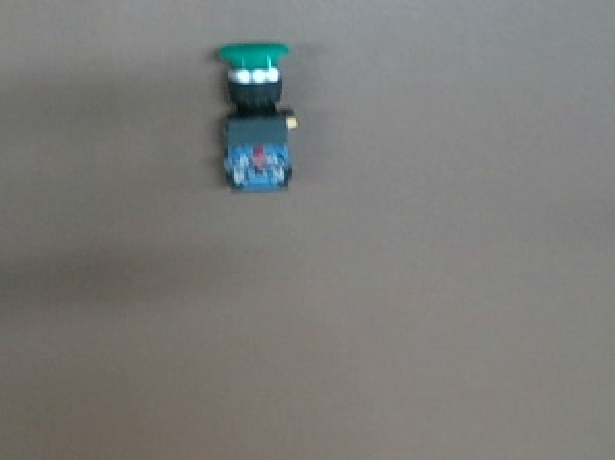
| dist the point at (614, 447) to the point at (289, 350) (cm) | 23 |
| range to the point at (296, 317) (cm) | 46 |
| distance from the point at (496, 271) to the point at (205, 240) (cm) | 18 |
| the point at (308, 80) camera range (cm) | 42 |
